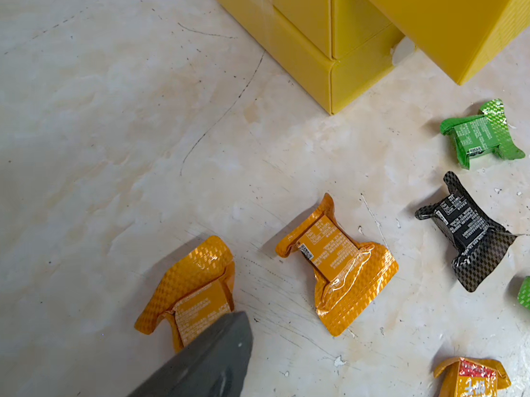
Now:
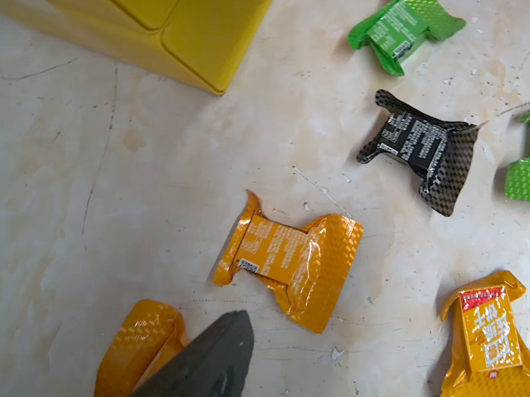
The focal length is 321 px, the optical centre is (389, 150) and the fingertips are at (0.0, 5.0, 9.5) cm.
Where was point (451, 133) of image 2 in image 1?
[491, 229]
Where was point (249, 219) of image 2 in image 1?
[318, 216]
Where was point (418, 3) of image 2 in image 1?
[494, 124]
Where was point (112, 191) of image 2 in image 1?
[220, 142]
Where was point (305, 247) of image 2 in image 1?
[351, 260]
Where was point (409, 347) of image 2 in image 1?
[399, 387]
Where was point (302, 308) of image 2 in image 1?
[328, 308]
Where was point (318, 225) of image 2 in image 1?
[368, 248]
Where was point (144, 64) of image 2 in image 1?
[291, 68]
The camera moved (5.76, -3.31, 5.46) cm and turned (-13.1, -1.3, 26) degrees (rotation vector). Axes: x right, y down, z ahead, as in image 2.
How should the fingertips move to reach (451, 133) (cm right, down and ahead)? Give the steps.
In image 1: (491, 229)
Lens distortion: small
Without the rotation = (491, 229) rotated by (13.1, 1.3, -26) degrees = (505, 103)
Parallax in x = 505 - 451 = 54 px
Pixels from centre = 505 - 389 = 116 px
Depth = (focal length · move right - pixels from centre · move ahead) / parallax = (321 · 5.76 - 116 · 5.46) / 54 = (1848.96 - 633.36) / 54 = 1215.6 / 54 = 22.5 cm
Right of the camera = (x - centre x) · depth / focal length = (451 - 389) · 22.5 / 321 = 4.3 cm
Down from the camera = (y - centre y) · depth / focal length = (133 - 150) · 22.5 / 321 = -1.2 cm
From the fingertips = (right, down, depth) - fingertips = (4.3, -1.2, 22.5) - (0.0, 5.0, 9.5) = (4.3, -6.2, 13.0) cm
Between the fingers? no
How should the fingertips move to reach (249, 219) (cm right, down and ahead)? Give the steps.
In image 1: (318, 216)
Lens distortion: small
Without the rotation = (318, 216) rotated by (13.1, 1.3, -26) degrees = (346, 166)
Parallax in x = 346 - 249 = 97 px
Pixels from centre = 346 - 389 = -43 px
Depth = (focal length · move right - pixels from centre · move ahead) / parallax = (321 · 5.76 - (-43) · 5.46) / 97 = (1848.96 - (-234.78)) / 97 = 2083.74 / 97 = 21.5 cm
Right of the camera ≈ -9.4 cm
Down from the camera ≈ 4.4 cm
From the fingertips = (right, down, depth) - fingertips = (-9.4, 4.4, 21.5) - (0.0, 5.0, 9.5) = (-9.4, -0.6, 12.0) cm
Between the fingers? no
